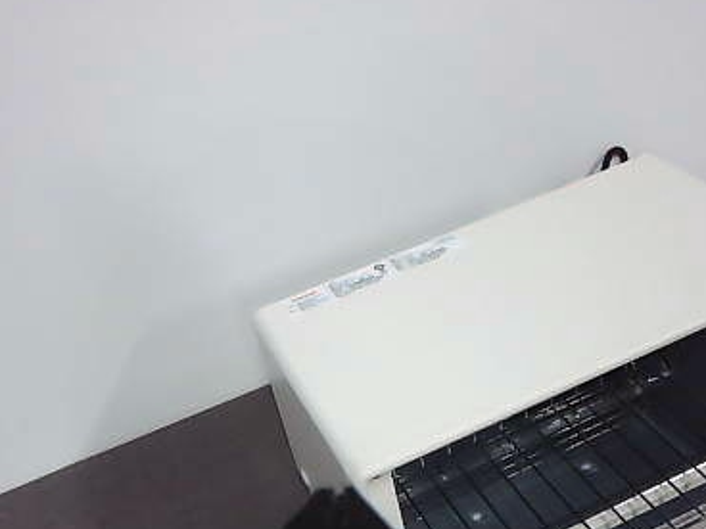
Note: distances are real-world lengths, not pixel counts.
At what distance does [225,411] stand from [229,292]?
13.3 cm

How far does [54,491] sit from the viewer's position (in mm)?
845

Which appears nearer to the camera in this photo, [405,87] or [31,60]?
[31,60]

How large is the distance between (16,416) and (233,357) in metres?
0.219

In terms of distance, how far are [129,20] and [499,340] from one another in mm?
396

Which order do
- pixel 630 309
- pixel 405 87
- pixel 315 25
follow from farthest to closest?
1. pixel 405 87
2. pixel 315 25
3. pixel 630 309

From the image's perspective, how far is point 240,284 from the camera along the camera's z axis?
0.865 m

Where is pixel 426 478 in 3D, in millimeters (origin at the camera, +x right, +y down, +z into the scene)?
(61, 177, 711)

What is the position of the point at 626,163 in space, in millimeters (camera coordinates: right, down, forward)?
(227, -83, 743)

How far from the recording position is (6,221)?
0.750 metres

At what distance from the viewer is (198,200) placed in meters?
0.809

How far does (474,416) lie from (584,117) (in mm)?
509

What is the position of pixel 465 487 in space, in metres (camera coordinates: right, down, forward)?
(0.091, 0.182, 0.696)

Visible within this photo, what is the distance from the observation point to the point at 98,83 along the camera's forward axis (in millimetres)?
731

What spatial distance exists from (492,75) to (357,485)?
50.0cm

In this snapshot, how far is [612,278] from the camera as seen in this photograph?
0.611m

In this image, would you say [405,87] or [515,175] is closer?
[405,87]

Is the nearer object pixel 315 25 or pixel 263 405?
pixel 315 25

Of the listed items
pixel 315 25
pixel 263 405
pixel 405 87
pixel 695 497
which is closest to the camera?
pixel 695 497

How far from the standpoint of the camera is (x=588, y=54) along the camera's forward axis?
0.902 m

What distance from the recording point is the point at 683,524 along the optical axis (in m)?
0.633

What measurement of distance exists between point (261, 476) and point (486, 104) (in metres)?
0.425

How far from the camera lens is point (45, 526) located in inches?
31.67
